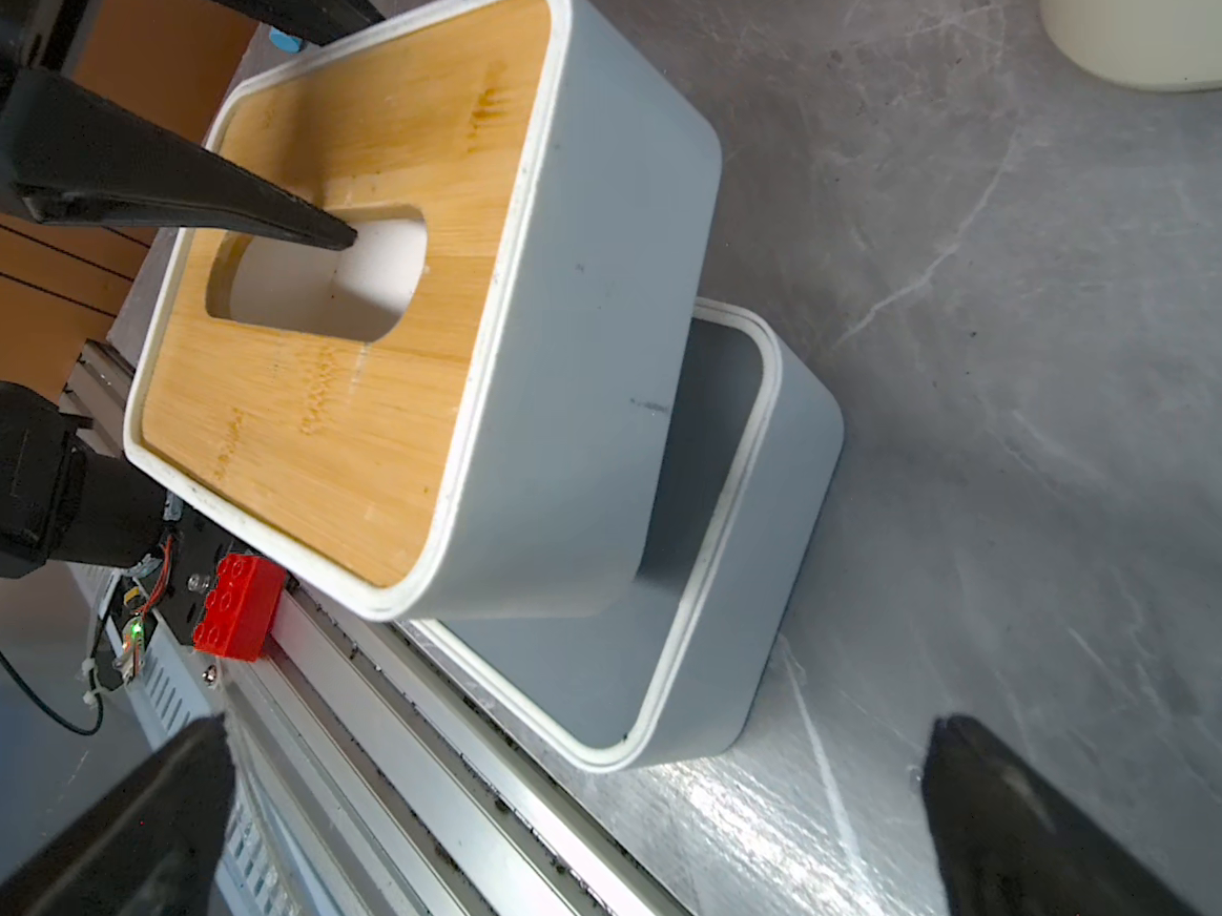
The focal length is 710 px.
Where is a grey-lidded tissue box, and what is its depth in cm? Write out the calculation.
Position in the image: (728, 523)
Opposite edges: (533, 726), (830, 392)
Span in pixels = √((830 - 533)² + (726 - 392)²) = 447 px
Physical span ≈ 12.7 cm
Distance from the camera = focal length × physical span / span in pixels = 710 × 12.7 / 447 = 20.2 cm
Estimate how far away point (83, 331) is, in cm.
69.9
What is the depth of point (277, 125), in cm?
22.2
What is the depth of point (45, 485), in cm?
40.4
